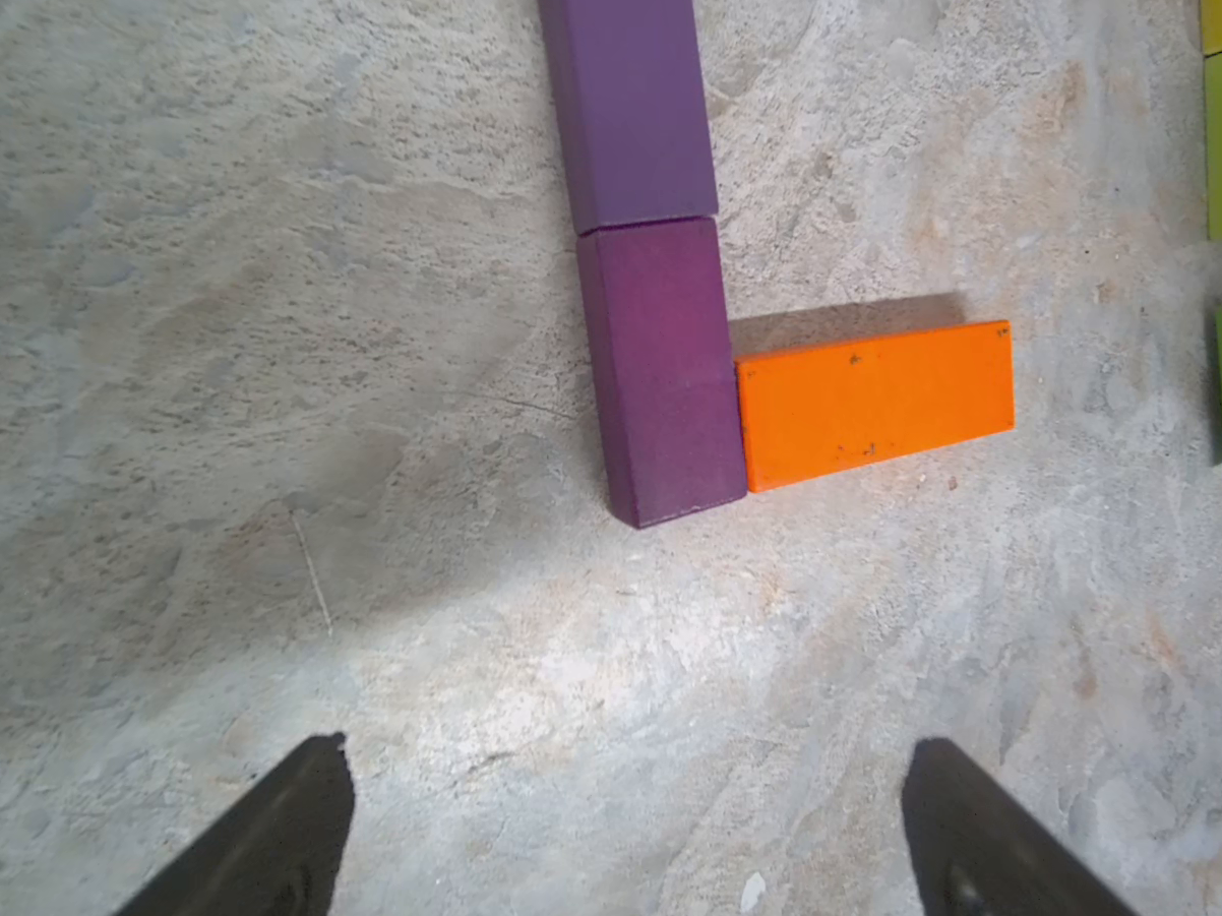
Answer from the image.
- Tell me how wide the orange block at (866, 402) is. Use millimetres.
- To grasp the orange block at (866, 402), the gripper must open about 28 millimetres.
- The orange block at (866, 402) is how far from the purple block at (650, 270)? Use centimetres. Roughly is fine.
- The estimated distance from the orange block at (866, 402) to the purple block at (650, 270) is 6 centimetres.
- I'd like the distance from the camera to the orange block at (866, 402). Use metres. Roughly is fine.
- The camera is separated from the orange block at (866, 402) by 0.16 metres.
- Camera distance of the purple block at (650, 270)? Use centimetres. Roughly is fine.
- Seen from the camera, the purple block at (650, 270) lies at a depth of 14 centimetres.
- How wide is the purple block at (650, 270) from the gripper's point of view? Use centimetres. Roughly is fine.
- A gripper closing on the purple block at (650, 270) needs an opening of about 3 centimetres.
